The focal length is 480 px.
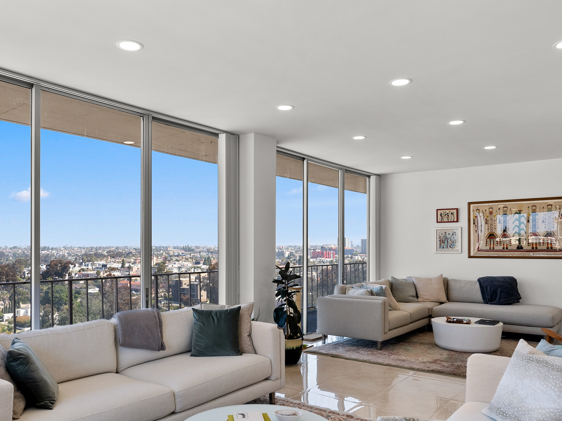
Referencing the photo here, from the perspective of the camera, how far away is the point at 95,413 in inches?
98.2

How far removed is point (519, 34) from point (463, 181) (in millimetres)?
5095

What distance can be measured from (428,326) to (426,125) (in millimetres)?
3524

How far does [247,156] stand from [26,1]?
3.14 m

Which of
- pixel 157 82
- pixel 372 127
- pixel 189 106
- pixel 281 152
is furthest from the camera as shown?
pixel 281 152

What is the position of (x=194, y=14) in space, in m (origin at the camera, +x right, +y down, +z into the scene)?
(-0.47, -1.05, 2.62)

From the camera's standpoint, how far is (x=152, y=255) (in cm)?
445

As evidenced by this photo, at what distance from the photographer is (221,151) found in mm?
5338

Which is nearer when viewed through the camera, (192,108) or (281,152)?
(192,108)

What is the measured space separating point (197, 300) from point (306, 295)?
6.94ft

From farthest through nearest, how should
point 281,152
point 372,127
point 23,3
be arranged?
point 281,152, point 372,127, point 23,3

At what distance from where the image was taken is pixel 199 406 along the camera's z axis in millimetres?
3111

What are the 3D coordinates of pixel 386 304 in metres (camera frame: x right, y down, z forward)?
(1.30, 1.19, 5.97)

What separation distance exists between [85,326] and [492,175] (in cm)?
642

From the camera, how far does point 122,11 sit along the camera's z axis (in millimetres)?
2566

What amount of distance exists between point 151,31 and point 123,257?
2126 millimetres

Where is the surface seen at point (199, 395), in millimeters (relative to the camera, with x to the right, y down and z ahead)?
(-544, 1236, 3091)

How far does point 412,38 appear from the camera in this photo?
2984 millimetres

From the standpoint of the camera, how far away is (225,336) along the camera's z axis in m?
3.74

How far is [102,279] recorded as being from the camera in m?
4.03

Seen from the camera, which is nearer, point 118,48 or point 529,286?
point 118,48

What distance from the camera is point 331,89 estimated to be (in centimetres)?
391

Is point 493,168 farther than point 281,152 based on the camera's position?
Yes
